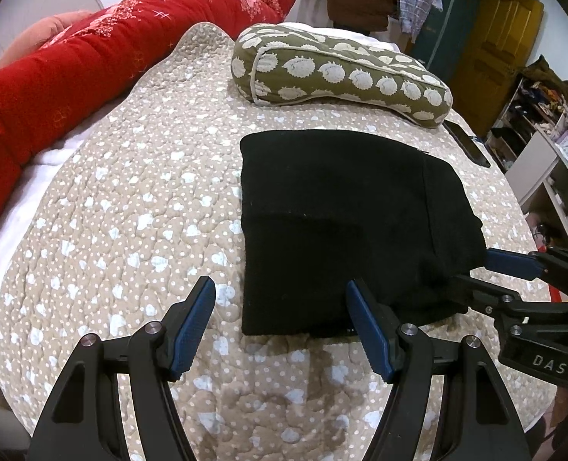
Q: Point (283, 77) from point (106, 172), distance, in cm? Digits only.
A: 25.7
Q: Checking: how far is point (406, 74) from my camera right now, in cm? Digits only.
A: 30.4
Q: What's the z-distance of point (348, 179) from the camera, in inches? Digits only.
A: 6.5
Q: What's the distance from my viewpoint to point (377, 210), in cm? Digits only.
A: 16.4
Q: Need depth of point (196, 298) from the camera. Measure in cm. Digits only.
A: 9.8
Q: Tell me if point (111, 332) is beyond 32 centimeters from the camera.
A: No.
